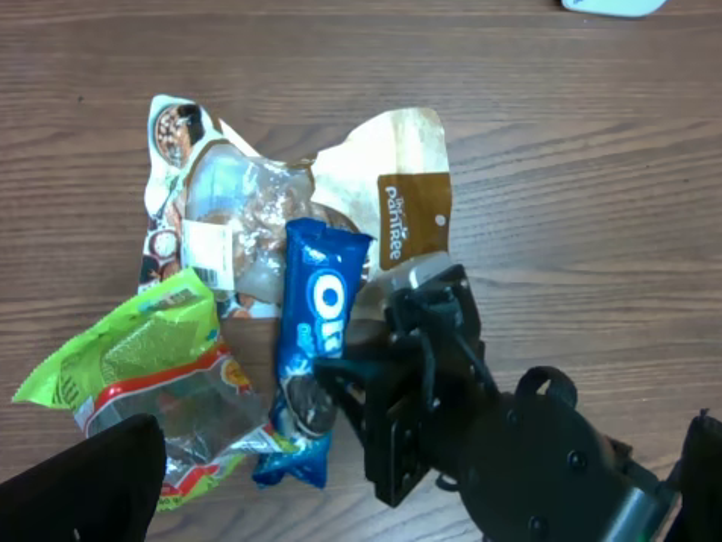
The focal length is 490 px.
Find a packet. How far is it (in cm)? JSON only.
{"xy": [325, 248], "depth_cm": 32.6}
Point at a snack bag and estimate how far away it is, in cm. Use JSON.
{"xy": [149, 365], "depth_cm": 31.0}
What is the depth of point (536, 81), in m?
0.413
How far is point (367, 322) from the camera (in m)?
0.379
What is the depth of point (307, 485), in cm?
37.1
